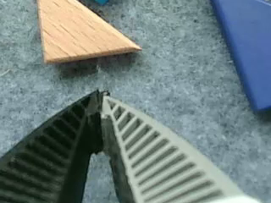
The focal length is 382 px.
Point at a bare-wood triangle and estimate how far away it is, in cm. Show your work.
Position in the image: (73, 25)
Edges: (48, 62), (88, 7)
Size in the image = √((88 - 48)² + (62 - 7)²) = 68 px
Physical size ≈ 2.4 cm
Distance = focal length · physical size / size in the image = 382 · 2.4 / 68 = 13.5 cm
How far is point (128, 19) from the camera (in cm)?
14.0
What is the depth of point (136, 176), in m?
0.087
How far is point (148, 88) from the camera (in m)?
0.137
